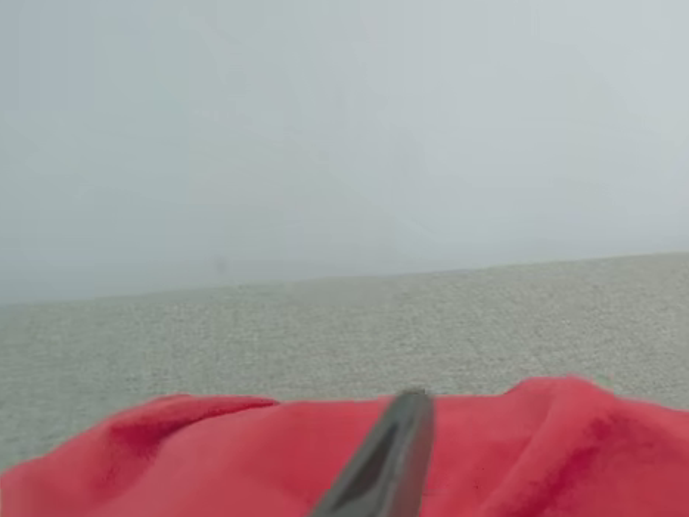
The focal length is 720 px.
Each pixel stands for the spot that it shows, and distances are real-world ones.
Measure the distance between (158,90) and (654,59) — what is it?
34.3 cm

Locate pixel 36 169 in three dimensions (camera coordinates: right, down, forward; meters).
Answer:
(-0.174, -0.049, 0.502)

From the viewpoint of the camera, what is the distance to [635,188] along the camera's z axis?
1.902 feet

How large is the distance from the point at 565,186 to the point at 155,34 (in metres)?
0.29

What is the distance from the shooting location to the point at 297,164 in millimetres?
528

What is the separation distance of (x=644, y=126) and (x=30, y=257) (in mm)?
440

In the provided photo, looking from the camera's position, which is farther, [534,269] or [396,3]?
[396,3]

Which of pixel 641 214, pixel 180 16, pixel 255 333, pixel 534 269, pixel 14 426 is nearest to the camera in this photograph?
pixel 14 426

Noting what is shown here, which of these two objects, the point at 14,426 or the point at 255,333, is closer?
the point at 14,426

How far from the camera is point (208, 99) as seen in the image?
1.647 ft

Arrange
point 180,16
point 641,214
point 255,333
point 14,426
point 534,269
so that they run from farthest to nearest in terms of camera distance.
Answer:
point 641,214
point 180,16
point 534,269
point 255,333
point 14,426

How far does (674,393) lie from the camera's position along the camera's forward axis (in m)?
0.28

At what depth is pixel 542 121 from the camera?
0.54 meters

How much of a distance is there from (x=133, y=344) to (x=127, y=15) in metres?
0.24

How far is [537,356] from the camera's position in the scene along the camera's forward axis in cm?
30.0

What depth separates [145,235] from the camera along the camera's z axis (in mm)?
530

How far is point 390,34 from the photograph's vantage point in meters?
0.50

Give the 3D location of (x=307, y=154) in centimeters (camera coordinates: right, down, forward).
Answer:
(-2.1, -6.8, 52.7)

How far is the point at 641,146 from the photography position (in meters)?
0.56

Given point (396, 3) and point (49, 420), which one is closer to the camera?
point (49, 420)

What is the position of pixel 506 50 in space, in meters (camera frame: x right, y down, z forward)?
(0.113, -0.145, 0.517)

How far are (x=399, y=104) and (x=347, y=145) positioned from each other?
0.04 meters

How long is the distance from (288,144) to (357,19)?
91 millimetres
